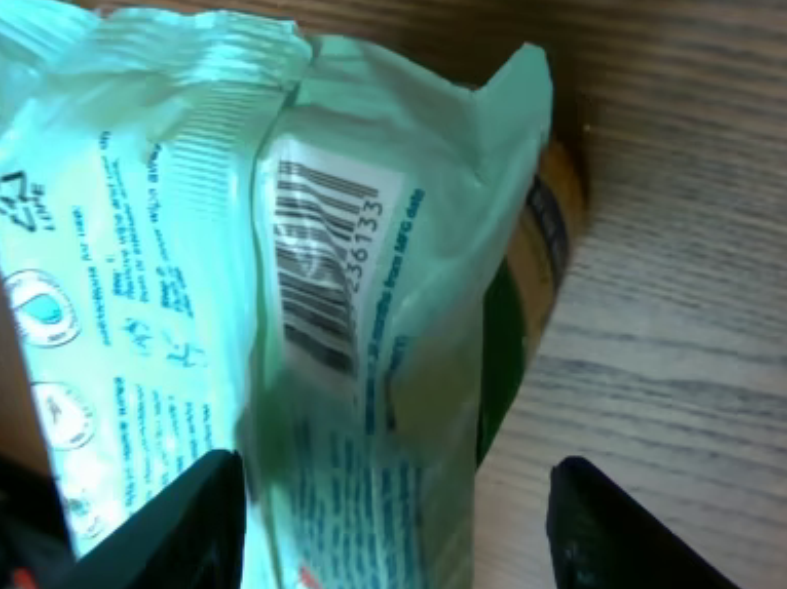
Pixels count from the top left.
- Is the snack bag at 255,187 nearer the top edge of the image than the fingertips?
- yes
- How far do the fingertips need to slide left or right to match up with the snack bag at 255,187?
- left by 1.6 centimeters
